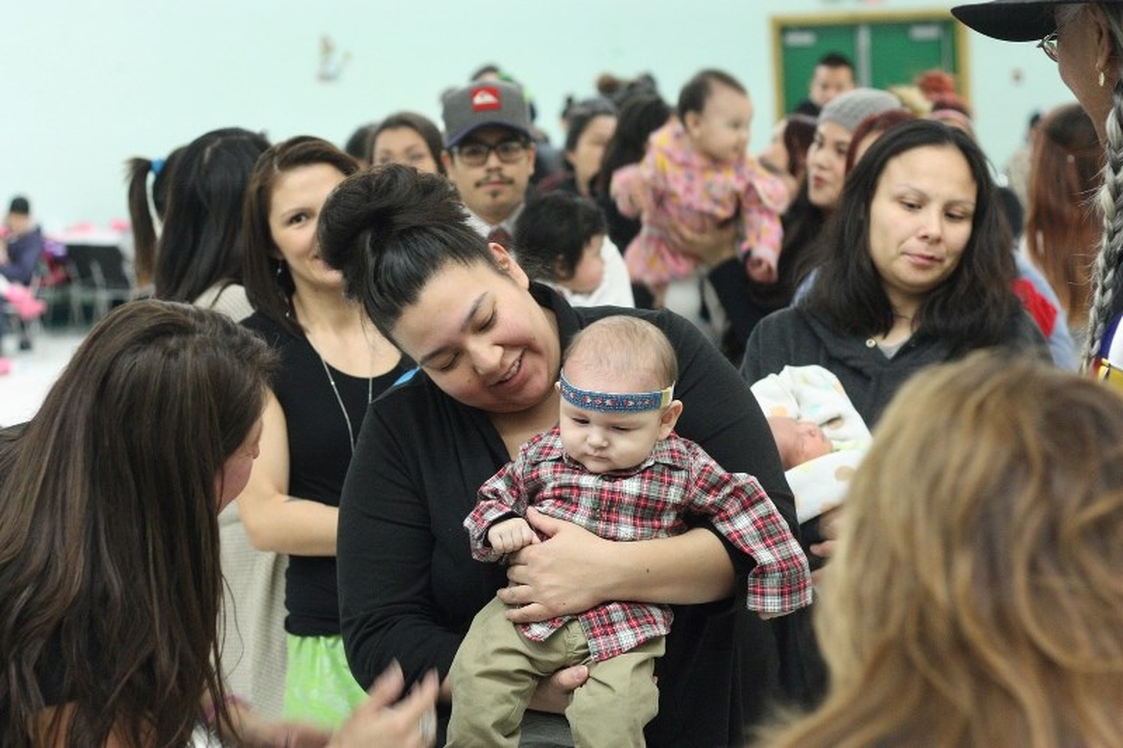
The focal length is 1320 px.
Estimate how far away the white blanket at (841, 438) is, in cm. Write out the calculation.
Endpoints: (785, 366), (835, 507)
Physical span ≈ 30.2 cm
Span in pixels = √((835 - 785)² + (507 - 366)²) = 150 px
Distance = focal length · physical span / span in pixels = 1320 · 30.2 / 150 = 265.8 cm
